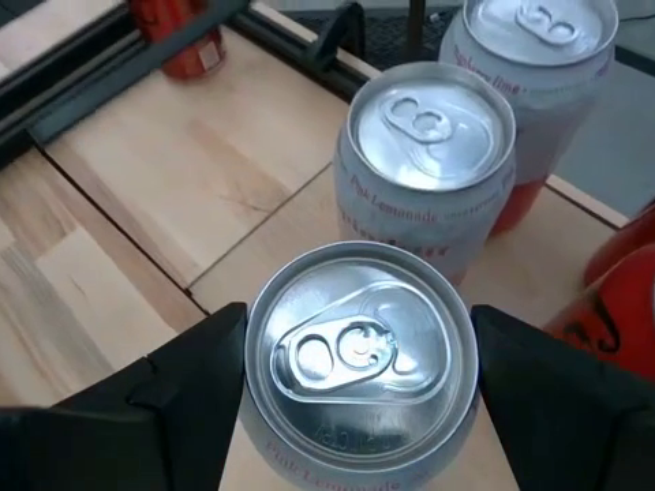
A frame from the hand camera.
- Can you tell me whether pixel (620, 104) or pixel (520, 351) is closer to the camera?
= pixel (520, 351)
- For this image, determine the depth of pixel (341, 295). Give it in cm.
= 10.6
- I need to know if pixel (568, 79) is closer than 30 centimetres to the camera. Yes or no?
= Yes.
- How far back from the lens is pixel (620, 126)? Give it in cm.
= 140.7
- How far does the camera sit from pixel (422, 362)? Give it in cm.
= 9.9
- How much distance separates the camera from pixel (235, 276)? Give it in cm.
= 26.2
- Taking depth into account, what's the distance between pixel (341, 295) and pixel (568, 79)? Give it in cm.
= 12.2
- Find the distance between pixel (620, 104) and pixel (235, 276). Give it in cm.
= 162.4
